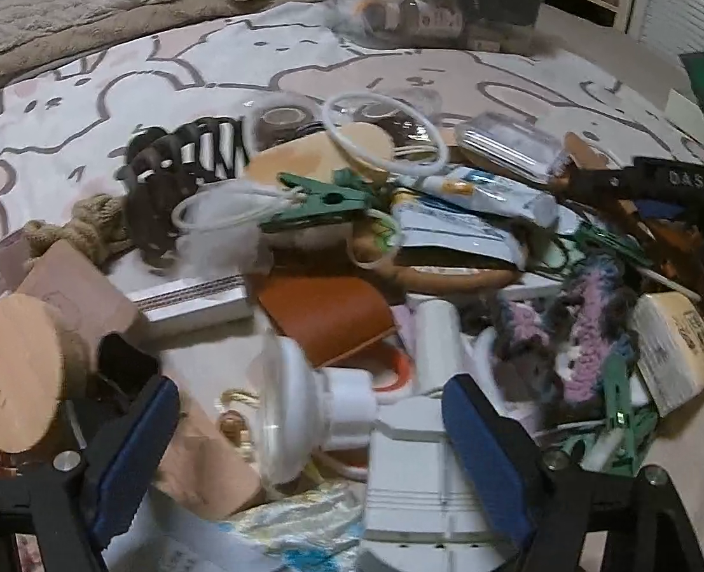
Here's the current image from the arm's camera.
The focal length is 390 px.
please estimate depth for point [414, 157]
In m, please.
0.235 metres

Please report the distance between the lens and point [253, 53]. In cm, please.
42.8 centimetres

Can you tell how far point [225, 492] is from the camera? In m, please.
0.113 metres

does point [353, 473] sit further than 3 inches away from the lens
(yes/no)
yes

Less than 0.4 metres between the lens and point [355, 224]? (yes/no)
yes

